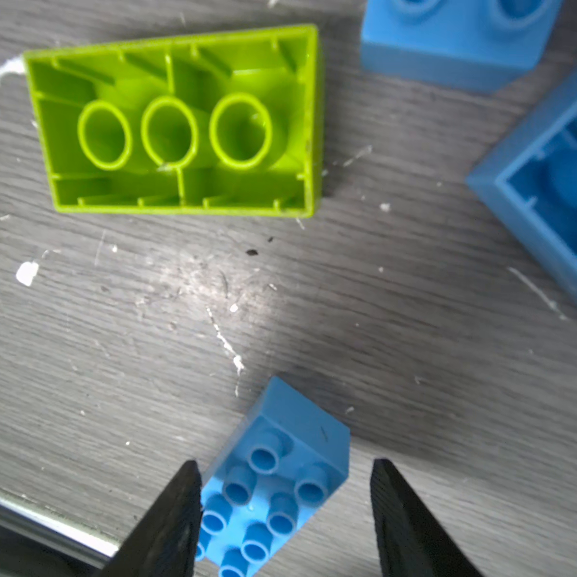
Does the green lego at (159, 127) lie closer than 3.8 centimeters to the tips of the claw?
No
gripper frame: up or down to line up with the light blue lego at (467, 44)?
Up
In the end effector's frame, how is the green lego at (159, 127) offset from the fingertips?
2.7 centimeters left; 8.5 centimeters up; 1.8 centimeters forward
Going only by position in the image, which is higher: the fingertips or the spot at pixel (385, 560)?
The fingertips
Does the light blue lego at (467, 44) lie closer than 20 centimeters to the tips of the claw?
Yes
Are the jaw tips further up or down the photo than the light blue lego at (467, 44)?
Down
